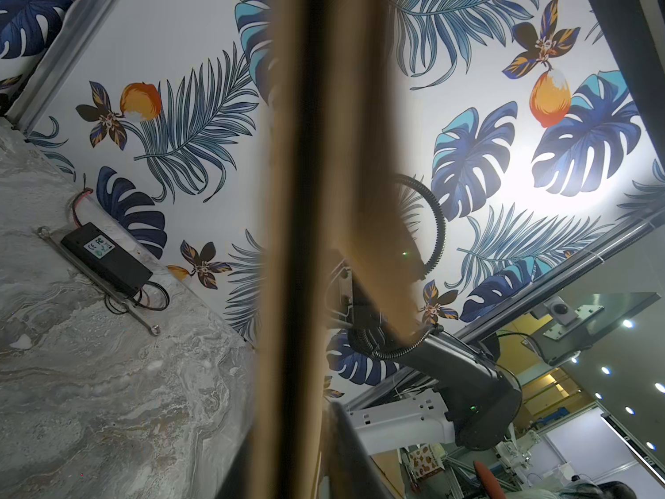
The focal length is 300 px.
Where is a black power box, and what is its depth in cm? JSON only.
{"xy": [86, 242], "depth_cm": 50.9}
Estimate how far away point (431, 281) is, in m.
0.724
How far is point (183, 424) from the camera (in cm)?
47.7
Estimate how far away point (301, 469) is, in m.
0.070
